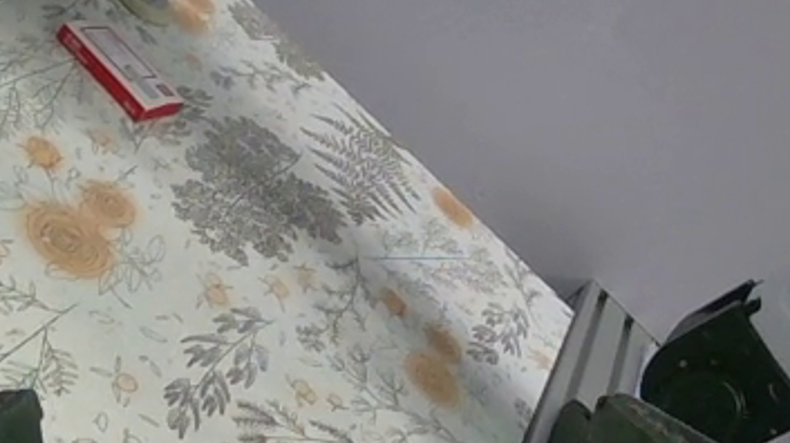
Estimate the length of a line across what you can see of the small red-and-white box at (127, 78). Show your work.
Real size ≈ 7.4 cm
Edges: (72, 23), (164, 115)
Size in the image = √((164 − 72)² + (115 − 23)²) = 130 px
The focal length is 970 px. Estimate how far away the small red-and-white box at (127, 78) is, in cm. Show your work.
Depth = focal length × real size ÷ size in the image = 970 × 7.4 ÷ 130 = 55.2 cm
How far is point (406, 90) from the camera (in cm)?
80.8
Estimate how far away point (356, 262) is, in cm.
57.7
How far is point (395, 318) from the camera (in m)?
0.561
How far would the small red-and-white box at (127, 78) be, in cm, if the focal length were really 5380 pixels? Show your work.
Depth = focal length × real size ÷ size in the image = 5380 × 7.4 ÷ 130 = 306.2 cm
